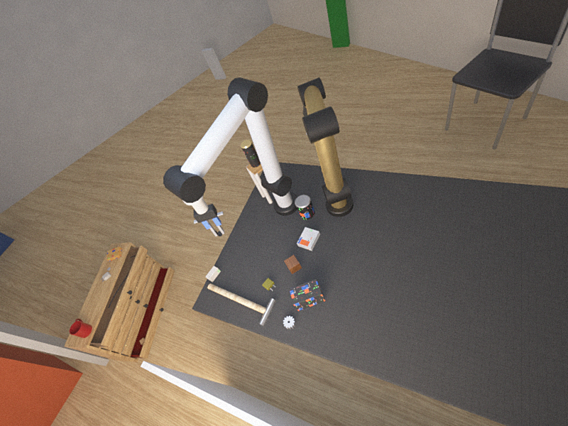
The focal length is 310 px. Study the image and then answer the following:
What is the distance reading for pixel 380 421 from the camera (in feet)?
5.080

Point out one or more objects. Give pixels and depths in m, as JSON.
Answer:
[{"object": "hammer", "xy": [247, 303], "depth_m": 1.293}, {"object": "can", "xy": [250, 153], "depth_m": 1.374}, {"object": "box", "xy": [308, 238], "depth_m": 1.383}, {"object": "cube", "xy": [292, 264], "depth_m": 1.308}]

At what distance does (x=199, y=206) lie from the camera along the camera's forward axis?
1109mm

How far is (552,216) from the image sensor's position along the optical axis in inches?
46.09

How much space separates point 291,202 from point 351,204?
11.42 inches

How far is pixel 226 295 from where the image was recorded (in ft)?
4.410

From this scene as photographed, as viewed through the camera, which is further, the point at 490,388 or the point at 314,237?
the point at 314,237

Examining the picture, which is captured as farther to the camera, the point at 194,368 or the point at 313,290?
the point at 194,368

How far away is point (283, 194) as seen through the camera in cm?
141.1

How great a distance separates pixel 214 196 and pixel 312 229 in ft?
5.287

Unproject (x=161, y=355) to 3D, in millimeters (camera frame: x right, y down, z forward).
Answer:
(-828, 962, 2077)

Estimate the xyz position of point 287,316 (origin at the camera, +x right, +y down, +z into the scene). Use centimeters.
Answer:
(1.3, 41.0, 122.0)

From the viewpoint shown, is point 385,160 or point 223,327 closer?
point 223,327

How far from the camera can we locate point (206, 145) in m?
1.025

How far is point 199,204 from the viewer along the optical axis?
110.2cm

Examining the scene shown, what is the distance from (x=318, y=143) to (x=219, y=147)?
352 millimetres

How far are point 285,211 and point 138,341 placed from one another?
60.27 inches

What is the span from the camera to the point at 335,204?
4.599 feet
